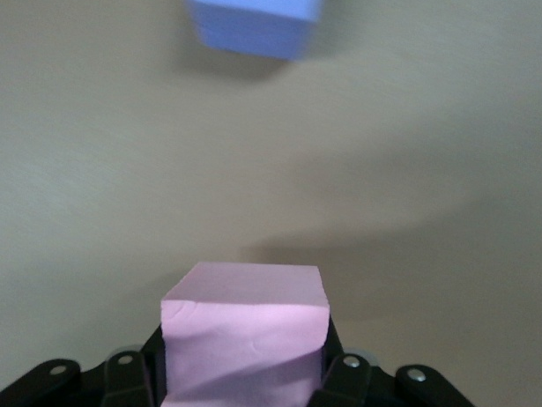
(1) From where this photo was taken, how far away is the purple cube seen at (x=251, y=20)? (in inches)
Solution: I'd estimate 6.6 inches.
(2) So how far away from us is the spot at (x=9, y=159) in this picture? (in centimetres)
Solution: Depth: 21.4 centimetres.
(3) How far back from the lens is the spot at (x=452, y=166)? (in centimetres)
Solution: The depth is 22.4 centimetres.
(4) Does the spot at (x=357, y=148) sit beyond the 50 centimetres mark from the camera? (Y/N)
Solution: N
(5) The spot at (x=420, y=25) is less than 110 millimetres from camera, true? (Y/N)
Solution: N
